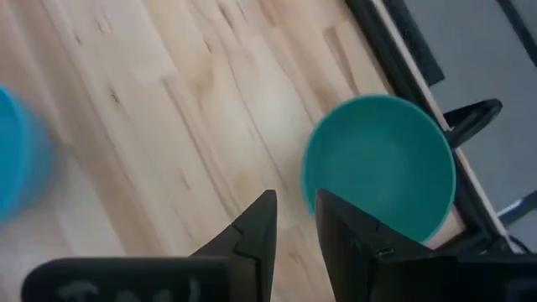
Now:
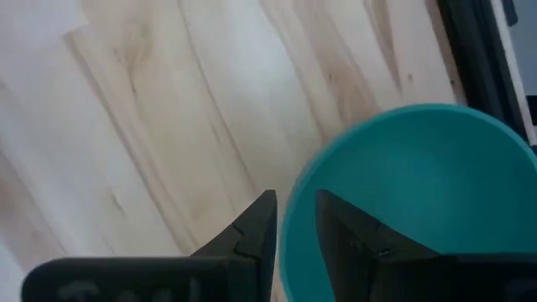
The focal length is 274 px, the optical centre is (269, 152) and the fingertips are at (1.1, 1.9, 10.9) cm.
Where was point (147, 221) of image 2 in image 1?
[203, 192]
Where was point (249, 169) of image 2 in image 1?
[272, 154]
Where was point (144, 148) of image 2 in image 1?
[205, 142]
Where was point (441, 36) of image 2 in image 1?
[376, 65]
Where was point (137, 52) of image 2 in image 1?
[203, 87]
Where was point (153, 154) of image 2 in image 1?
[210, 146]
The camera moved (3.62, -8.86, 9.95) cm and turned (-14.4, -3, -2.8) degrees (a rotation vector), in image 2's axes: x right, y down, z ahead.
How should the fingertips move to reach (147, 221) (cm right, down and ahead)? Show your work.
Same point in image 1: (203, 192)
Lens distortion: small
Without the rotation = (203, 192) rotated by (14.4, 3, 2.8) degrees = (218, 120)
Parallax in y = 120 − 221 = -101 px
Pixels from centre = 120 − 152 = -32 px
Depth = (focal length × move down − pixels from centre × move ahead) / parallax = (274 × (-8.86) − (-32) × 9.95) / (-101) = (-2427.64 − (-318.4)) / (-101) = -2109.24 / (-101) = 20.9 cm
Right of the camera = (x − centre x) × depth / focal length = (147 − 269) × 20.9 / 274 = -9.3 cm
Down from the camera = (y − centre y) × depth / focal length = (221 − 152) × 20.9 / 274 = 5.3 cm
Offset = (right, down, depth) − fingertips = (-9.3, 5.3, 20.9) − (1.1, 1.9, 10.9) = (-10.4, 3.4, 10.0) cm
Would closing now pinch that exact spot? no
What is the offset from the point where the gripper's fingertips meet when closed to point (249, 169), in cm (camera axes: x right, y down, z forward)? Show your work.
Same point in image 1: (272, 154)
Lens distortion: small
Without the rotation = (272, 154) rotated by (14.4, 3, 2.8) degrees = (288, 84)
Parallax in y = 84 − 169 = -85 px
Pixels from centre = 84 − 152 = -68 px
Depth = (focal length × move down − pixels from centre × move ahead) / parallax = (274 × (-8.86) − (-68) × 9.95) / (-85) = (-2427.64 − (-676.6)) / (-85) = -1751.04 / (-85) = 20.6 cm
Right of the camera = (x − centre x) × depth / focal length = (249 − 269) × 20.6 / 274 = -1.5 cm
Down from the camera = (y − centre y) × depth / focal length = (169 − 152) × 20.6 / 274 = 1.3 cm
Offset = (right, down, depth) − fingertips = (-1.5, 1.3, 20.6) − (1.1, 1.9, 10.9) = (-2.6, -0.6, 9.7) cm
Would closing now pinch that exact spot? no
